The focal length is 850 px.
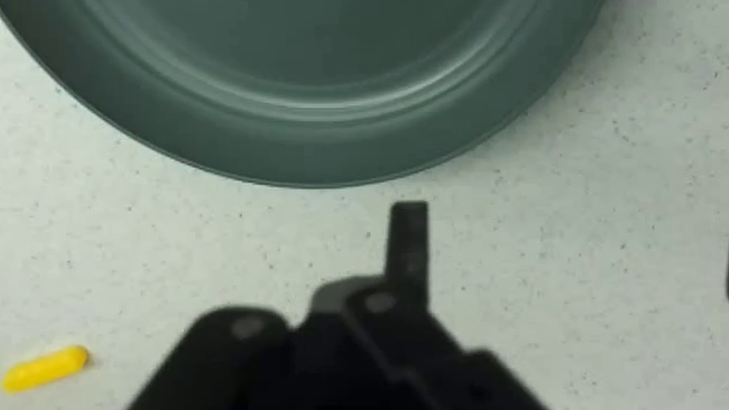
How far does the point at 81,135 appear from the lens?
1.351 feet

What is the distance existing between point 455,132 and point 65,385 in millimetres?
294

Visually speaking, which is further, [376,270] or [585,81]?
[376,270]

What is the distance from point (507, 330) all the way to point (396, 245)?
0.308 m

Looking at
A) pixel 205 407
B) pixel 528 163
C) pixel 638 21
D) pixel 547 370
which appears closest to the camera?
pixel 205 407

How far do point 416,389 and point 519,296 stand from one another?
1.108 ft

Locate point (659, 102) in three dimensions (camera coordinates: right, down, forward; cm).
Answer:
(12.7, -4.4, 35.7)

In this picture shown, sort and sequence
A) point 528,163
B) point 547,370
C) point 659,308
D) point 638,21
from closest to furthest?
point 638,21, point 528,163, point 659,308, point 547,370

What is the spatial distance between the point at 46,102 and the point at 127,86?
0.184 feet

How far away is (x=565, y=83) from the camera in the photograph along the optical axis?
0.358 meters

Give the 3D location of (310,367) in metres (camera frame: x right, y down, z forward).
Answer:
(-0.007, 0.022, 0.119)

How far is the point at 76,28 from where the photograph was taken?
1.184 ft

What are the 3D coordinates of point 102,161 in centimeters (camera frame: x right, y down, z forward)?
(-12.6, -2.2, 41.8)

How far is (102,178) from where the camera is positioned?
0.424 metres

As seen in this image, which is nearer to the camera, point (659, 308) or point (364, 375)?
point (364, 375)

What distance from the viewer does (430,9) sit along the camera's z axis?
1.146 ft

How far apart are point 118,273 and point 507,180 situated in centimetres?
21.1

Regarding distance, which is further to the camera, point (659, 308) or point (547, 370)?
point (547, 370)

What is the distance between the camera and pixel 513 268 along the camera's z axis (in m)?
0.418

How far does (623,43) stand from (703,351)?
0.584ft

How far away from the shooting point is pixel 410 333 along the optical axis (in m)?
0.117

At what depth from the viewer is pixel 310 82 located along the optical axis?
1.238 ft

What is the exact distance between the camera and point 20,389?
0.506 metres
